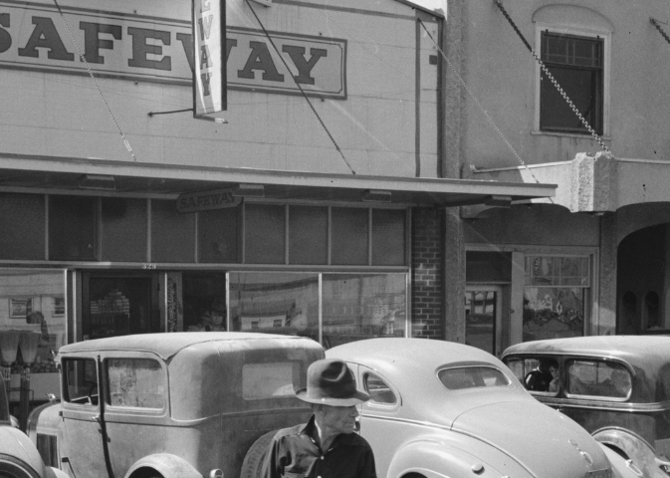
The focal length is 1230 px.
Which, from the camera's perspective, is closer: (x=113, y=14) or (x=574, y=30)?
(x=113, y=14)

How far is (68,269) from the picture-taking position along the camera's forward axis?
14.3 m

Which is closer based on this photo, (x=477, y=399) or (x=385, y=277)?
(x=477, y=399)

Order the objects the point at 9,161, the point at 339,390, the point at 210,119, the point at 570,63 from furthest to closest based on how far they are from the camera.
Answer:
the point at 570,63, the point at 210,119, the point at 9,161, the point at 339,390

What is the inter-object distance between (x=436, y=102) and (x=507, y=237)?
7.42ft

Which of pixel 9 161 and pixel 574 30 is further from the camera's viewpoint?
pixel 574 30

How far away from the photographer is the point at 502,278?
18.0 m

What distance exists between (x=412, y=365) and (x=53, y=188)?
18.0ft

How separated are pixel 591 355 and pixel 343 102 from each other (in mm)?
6156

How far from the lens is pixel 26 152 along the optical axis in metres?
14.3

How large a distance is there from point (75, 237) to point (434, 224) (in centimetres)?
532

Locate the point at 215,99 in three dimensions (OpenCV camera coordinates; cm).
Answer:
(-137, -161, 1411)

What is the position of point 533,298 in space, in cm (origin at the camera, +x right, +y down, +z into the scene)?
(295, 88, 1831)

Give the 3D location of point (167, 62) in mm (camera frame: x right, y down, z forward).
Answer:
(-2070, -2186, 15177)

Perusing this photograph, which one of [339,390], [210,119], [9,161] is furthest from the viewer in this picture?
[210,119]

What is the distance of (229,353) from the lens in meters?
9.34

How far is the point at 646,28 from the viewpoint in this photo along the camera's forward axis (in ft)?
63.3

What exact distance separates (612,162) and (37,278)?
754 cm

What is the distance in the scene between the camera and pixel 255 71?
15985 millimetres

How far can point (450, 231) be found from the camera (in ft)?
57.2

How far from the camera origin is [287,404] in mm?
9533

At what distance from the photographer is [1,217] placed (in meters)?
13.9

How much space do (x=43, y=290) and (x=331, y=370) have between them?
374 inches
